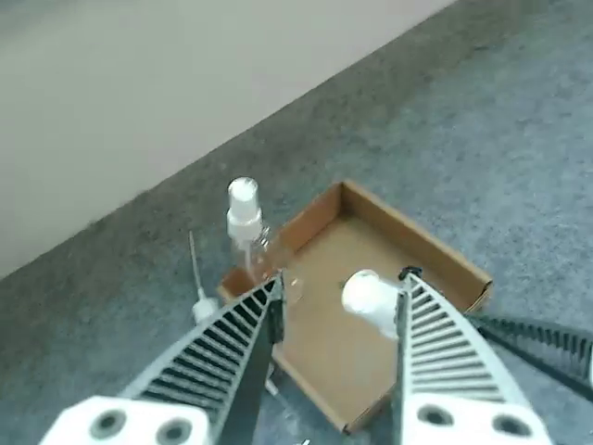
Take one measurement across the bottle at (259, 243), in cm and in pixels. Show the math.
True size: about 3.4 cm
Edges: (235, 256), (276, 235)
Size in pixels = sqrt((276 - 235)^2 + (256 - 235)^2) = 46 px
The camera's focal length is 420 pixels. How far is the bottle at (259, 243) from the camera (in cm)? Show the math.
Distance = focal length * true size / size in pixels = 420 * 3.4 / 46 = 31.0 cm
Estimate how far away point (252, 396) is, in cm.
10.2
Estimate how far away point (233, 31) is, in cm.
42.4
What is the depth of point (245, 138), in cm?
50.4
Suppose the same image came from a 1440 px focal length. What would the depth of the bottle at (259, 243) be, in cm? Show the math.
Distance = focal length * true size / size in pixels = 1440 * 3.4 / 46 = 106.4 cm
